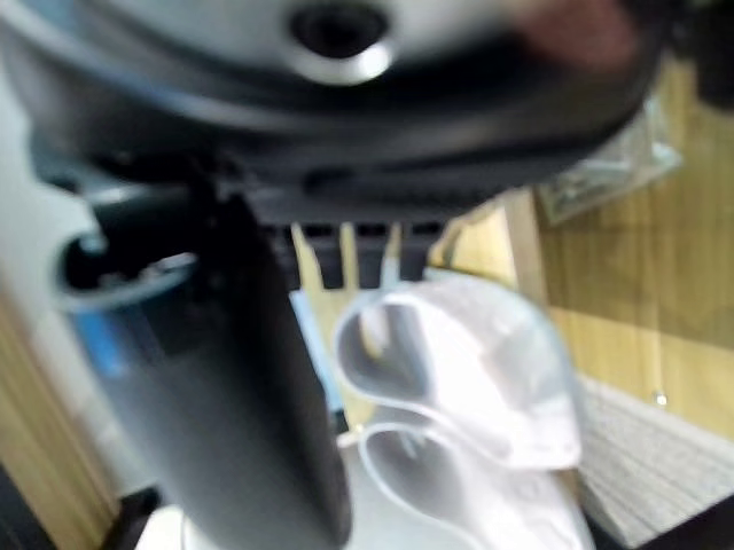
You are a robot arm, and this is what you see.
What distance is the surface at (270,53) from the camera at?
That's 4.1 centimetres.

Which is the more faraway one, the surface at (490,364) or the surface at (100,277)?
The surface at (490,364) is deeper.

Please determine whether the surface at (94,227) is closer to the camera than the surface at (381,242). True or false?
True.

The surface at (220,501) from the surface at (270,53), distance?
Looks like 7.2 centimetres.

Tell me the distance between the camera and the surface at (126,321).
Its depth is about 4.6 centimetres.

If I'm looking through this camera, how far away is the surface at (220,501)?
Depth: 6.3 centimetres.

Please give distance of the surface at (490,364) from the surface at (100,277).
It's about 14.9 centimetres.

